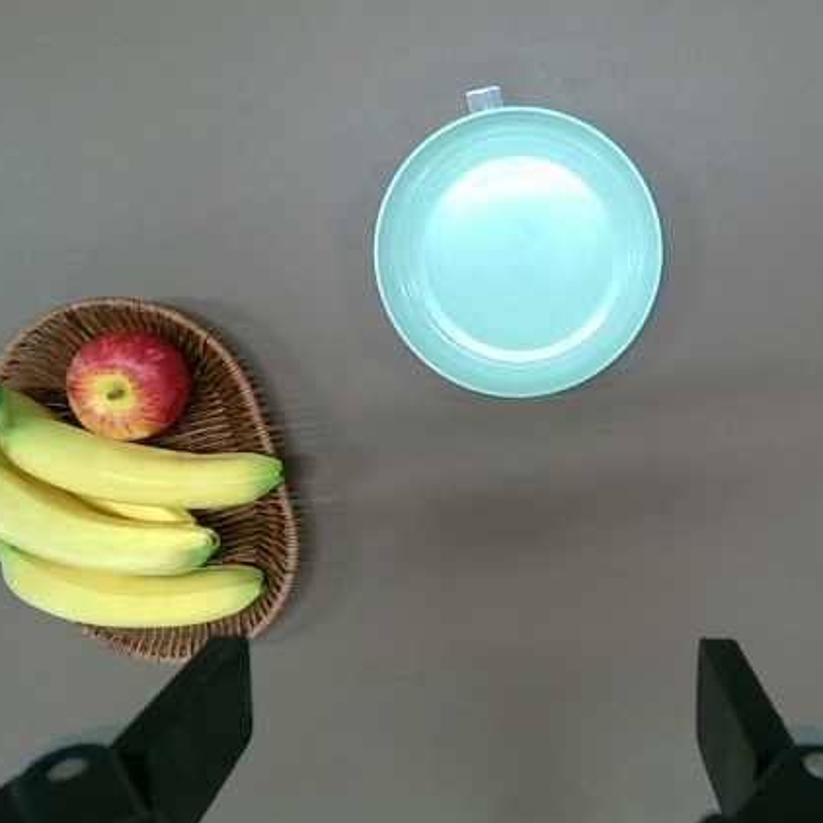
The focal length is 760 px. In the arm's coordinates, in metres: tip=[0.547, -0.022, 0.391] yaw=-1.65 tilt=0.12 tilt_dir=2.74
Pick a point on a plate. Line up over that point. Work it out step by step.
Plate: at (515, 227)
Going straight down, the gripper lands at: (530, 346)
Offset right in the image ≈ -0.009 m
Offset up in the image ≈ 0.084 m
Image right, in the arm's axes = (cos(yaw), sin(yaw)) = (cos(-1.65), sin(-1.65)) = (-0.079, -0.997)
Image up, in the arm's axes = (-sin(yaw), cos(yaw)) = (0.997, -0.079)
Move = offset right × image right + offset up × image up = -0.009 × (-0.079, -0.997) + 0.084 × (0.997, -0.079) = (0.084, 0.002) m
Goal = tip + move = (0.547, -0.022) + (0.084, 0.002) = (0.631, -0.020) m
Distance to move = √(0.084² + 0.002²) = 0.084 m
Lined up already (within 0.02 m)? 0.084 ≥ 0.02, so no
